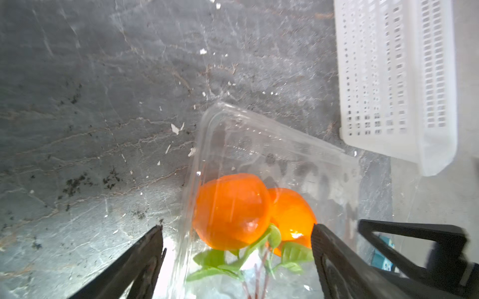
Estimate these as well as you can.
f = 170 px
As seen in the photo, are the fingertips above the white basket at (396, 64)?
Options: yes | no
no
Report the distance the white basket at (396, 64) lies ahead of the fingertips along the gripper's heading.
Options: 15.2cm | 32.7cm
15.2cm
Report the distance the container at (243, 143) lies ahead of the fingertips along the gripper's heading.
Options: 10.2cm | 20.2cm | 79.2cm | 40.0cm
10.2cm
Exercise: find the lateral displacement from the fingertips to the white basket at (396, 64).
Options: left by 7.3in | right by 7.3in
right by 7.3in
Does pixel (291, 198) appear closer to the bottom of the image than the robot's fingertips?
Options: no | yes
no
